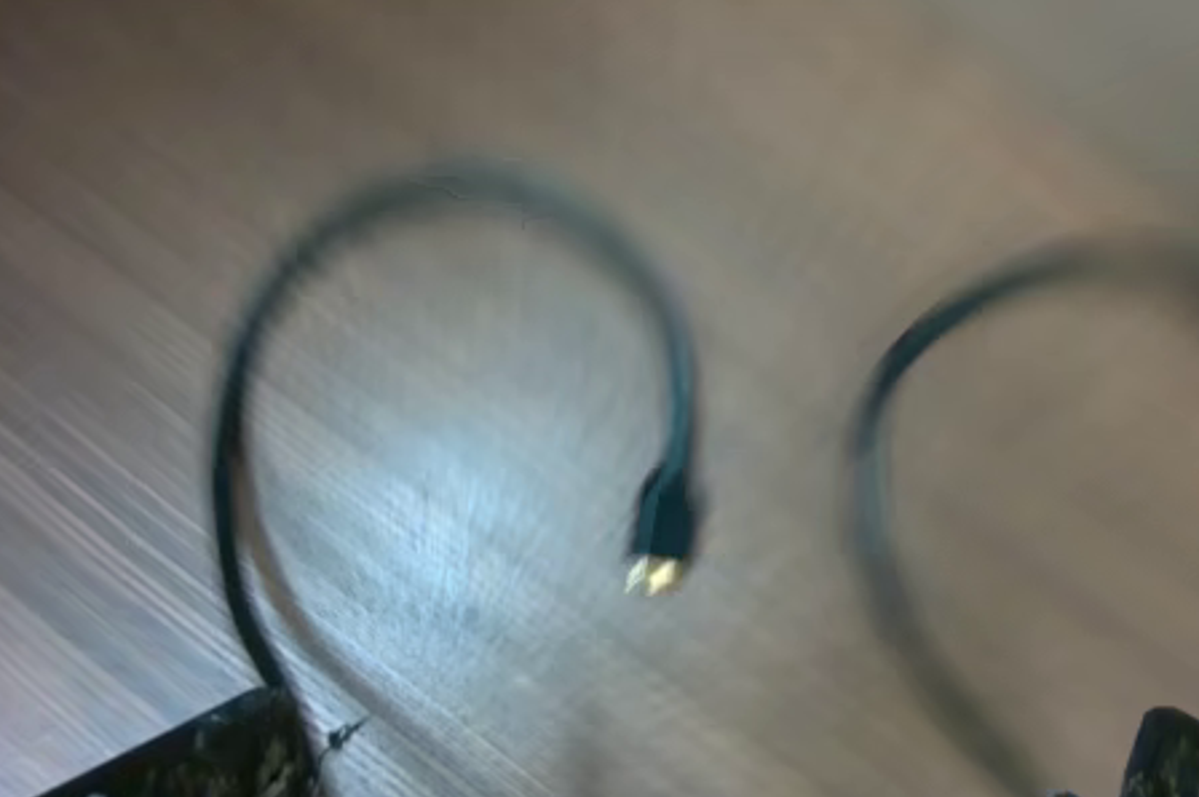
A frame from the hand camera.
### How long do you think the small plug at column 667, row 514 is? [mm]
about 33 mm

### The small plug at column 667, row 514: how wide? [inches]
about 0.7 in

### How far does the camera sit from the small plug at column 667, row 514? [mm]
about 229 mm

